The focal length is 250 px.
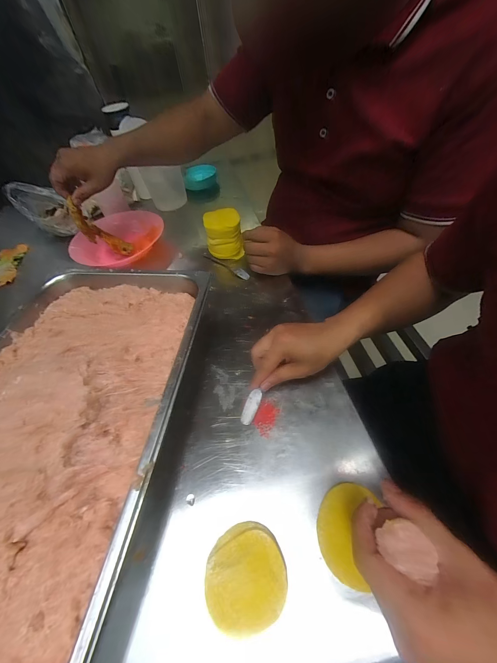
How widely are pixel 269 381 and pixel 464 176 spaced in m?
0.418

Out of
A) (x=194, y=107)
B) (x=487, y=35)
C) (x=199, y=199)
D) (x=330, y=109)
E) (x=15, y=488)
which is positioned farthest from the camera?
(x=199, y=199)

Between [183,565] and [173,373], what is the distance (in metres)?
0.256

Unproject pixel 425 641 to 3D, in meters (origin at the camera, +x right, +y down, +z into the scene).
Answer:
(0.103, 0.180, 0.146)

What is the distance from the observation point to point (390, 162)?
16.14 inches

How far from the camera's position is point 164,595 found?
1.007 ft

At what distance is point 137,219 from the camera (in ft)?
2.131

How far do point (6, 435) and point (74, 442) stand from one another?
79 millimetres

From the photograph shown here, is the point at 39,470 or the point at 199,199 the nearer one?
the point at 39,470

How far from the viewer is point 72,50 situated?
107.4 centimetres

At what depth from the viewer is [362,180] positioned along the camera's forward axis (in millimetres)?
445

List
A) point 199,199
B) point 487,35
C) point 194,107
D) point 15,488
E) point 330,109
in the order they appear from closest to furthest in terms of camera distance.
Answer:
point 15,488 < point 487,35 < point 330,109 < point 194,107 < point 199,199

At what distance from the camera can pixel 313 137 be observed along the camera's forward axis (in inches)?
18.07

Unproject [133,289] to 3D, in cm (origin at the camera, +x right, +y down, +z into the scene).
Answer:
(-21.0, -7.7, 45.8)

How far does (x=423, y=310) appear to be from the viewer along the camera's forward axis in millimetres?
399

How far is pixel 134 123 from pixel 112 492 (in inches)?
29.15

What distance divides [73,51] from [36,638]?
1.775 m

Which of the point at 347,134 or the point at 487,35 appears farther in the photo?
the point at 347,134

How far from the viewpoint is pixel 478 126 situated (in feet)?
1.092

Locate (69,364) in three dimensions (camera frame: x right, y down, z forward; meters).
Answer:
(-0.245, 0.046, 0.345)

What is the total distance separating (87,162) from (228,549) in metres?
0.629

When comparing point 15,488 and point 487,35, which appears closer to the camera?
point 15,488

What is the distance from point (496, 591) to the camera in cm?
16.0
